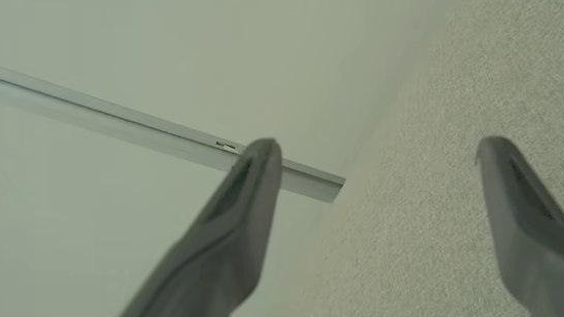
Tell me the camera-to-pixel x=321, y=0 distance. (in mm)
From the viewpoint of this photo, pixel x=321, y=0 is 713 millimetres away.
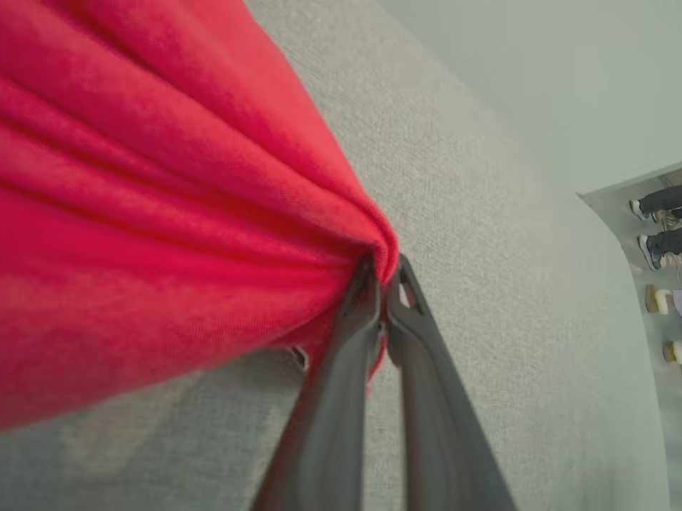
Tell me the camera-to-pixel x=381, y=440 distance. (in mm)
From the viewpoint of this photo, pixel x=381, y=440 is 144 millimetres away.
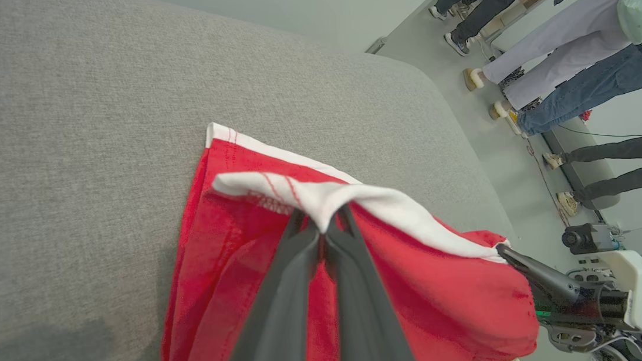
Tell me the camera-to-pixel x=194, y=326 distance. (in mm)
From the viewpoint of this photo, pixel x=194, y=326 is 128 millimetres away.
